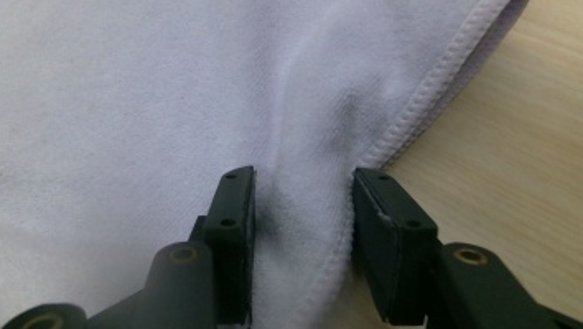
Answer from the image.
Tell me the distance from the viewpoint to the towel at (130, 102).
Answer:
15.1 cm
Of pixel (101, 53) and pixel (345, 257), which lies nearer to the camera?
Answer:
Pixel (345, 257)
Give an estimate of the distance between pixel (293, 183) and the towel at (130, 102).
Answer:
9.4 cm
Relative to pixel (293, 183), how far back does pixel (209, 175) sit?
Answer:
2.4 cm
camera to pixel (18, 132) distance pls
Answer:
15.5 cm
Can you tell how far pixel (134, 283) is from the camera?
Answer:
10.9 cm
